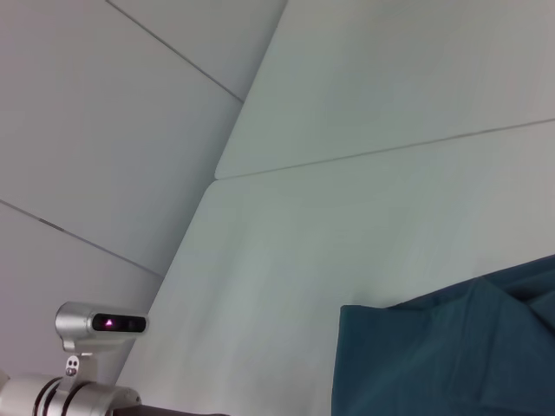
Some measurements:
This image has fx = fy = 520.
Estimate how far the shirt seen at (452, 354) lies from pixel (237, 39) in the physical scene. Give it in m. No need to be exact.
About 0.86 metres
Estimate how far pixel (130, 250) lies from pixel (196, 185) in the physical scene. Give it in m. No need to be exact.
About 0.18 metres
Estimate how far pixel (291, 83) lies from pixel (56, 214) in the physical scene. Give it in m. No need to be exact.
About 0.47 metres
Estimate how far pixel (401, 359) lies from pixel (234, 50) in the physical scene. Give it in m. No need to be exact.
About 0.82 metres
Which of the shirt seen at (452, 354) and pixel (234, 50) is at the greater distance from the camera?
Pixel (234, 50)
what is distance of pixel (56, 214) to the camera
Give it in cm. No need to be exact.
About 92 centimetres
